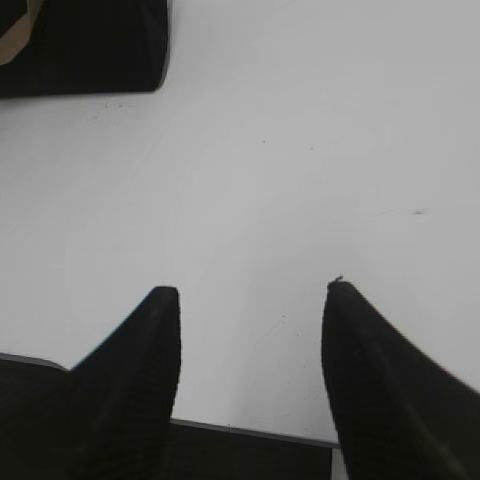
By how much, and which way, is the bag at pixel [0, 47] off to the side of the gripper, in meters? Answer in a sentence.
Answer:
To be in line with the bag at pixel [0, 47], the fingertips should slide 0.199 meters left.
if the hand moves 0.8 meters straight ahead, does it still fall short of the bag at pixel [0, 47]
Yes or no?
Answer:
no
